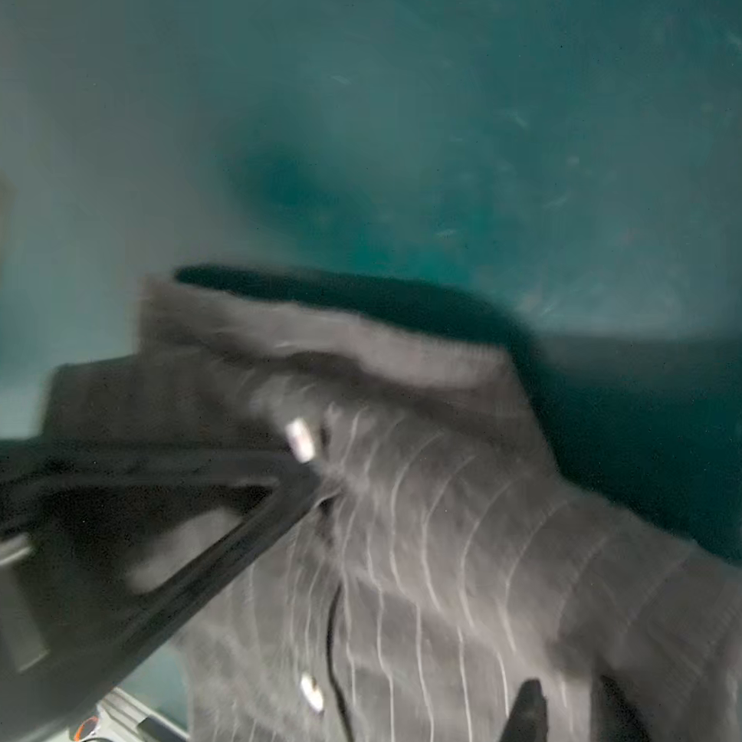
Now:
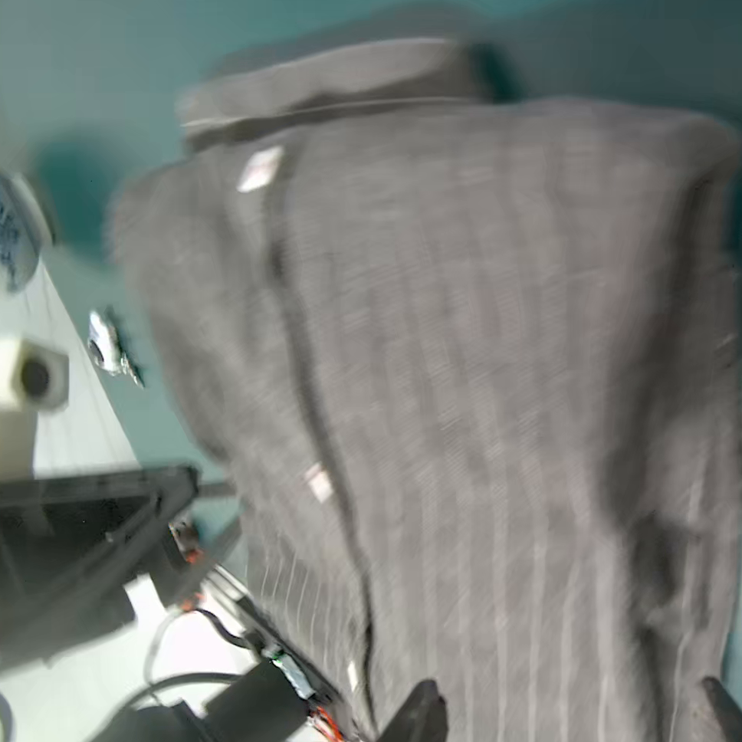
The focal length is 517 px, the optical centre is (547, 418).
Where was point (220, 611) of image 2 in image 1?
[118, 735]
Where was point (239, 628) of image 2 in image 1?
out of view
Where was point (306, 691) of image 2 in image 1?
out of view
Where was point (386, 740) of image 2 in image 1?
on the gripper
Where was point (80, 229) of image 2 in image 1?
out of view
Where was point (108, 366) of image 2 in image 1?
out of view
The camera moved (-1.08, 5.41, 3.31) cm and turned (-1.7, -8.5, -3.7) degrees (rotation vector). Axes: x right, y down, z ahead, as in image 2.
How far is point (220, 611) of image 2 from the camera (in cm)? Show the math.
Match in image 1: (118, 735)
Lens distortion: small, but non-square pixels can throw off triangulation
Estimated depth ≈ 48.1 cm
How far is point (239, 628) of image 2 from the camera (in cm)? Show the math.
Match in image 1: out of view, so can't triangulate
Estimated depth ≈ 45.7 cm
